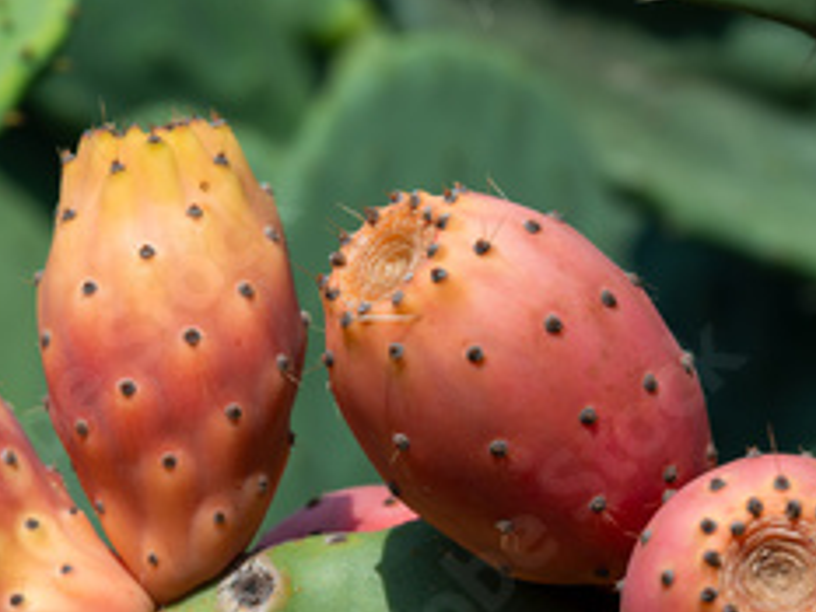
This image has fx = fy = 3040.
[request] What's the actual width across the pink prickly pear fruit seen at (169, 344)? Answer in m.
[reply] 0.041 metres.
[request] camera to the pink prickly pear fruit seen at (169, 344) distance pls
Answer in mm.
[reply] 470 millimetres.
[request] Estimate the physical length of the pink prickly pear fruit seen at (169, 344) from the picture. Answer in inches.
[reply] 2.9 inches.
